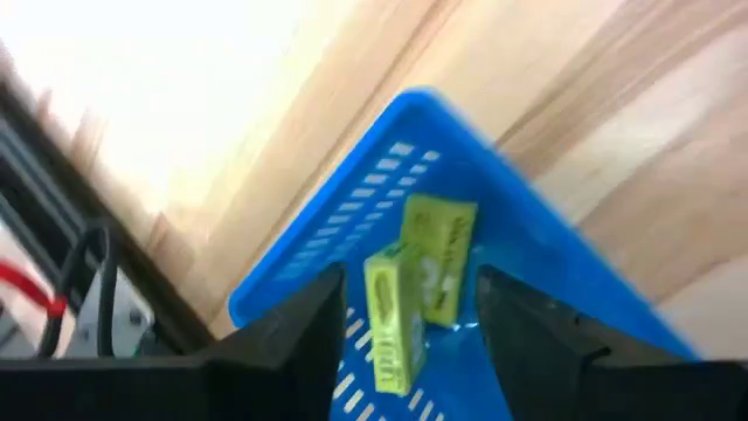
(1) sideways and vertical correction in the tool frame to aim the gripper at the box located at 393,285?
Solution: 0.4 cm left and 2.3 cm down.
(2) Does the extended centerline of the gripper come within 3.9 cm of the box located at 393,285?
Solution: Yes.
